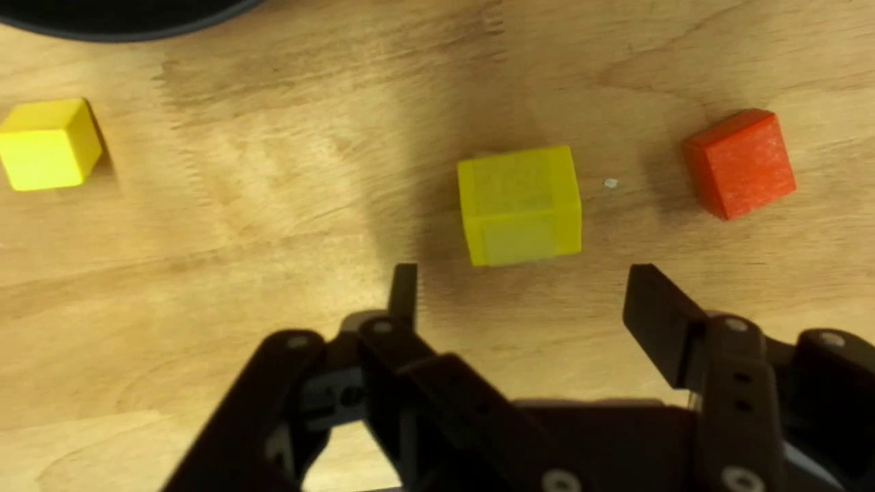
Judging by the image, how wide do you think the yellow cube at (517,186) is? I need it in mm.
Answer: Approximately 41 mm
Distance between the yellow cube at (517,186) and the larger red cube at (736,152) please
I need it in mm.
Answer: Approximately 84 mm
